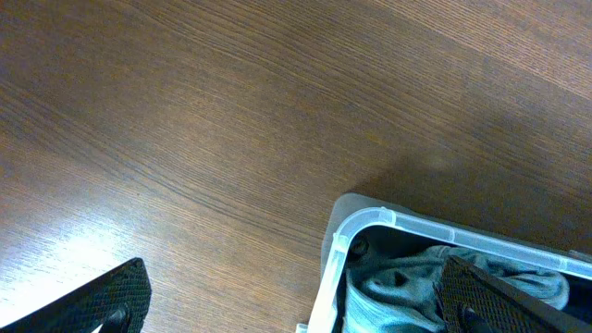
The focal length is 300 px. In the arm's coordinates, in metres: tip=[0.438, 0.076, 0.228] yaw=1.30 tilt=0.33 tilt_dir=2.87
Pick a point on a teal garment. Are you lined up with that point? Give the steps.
Teal garment: at (389, 288)
Where the gripper would land: (296, 170)
Error right in the image: about 0.070 m
Error up in the image: about -0.070 m
Image right, in the arm's axes = (cos(yaw), sin(yaw)) = (cos(1.30), sin(1.30)) = (0.267, 0.964)
Image up, in the arm's axes = (-sin(yaw), cos(yaw)) = (-0.964, 0.267)
Move = error right * image right + error up * image up = 0.070 * (0.267, 0.964) + (-0.070) * (-0.964, 0.267) = (0.086, 0.049) m
Target = tip + move = (0.438, 0.076) + (0.086, 0.049) = (0.524, 0.125) m
Distance to move = sqrt(0.086^2 + 0.049^2) = 0.099 m
Lined up (within 0.02 m)? 0.099 >= 0.02, so no
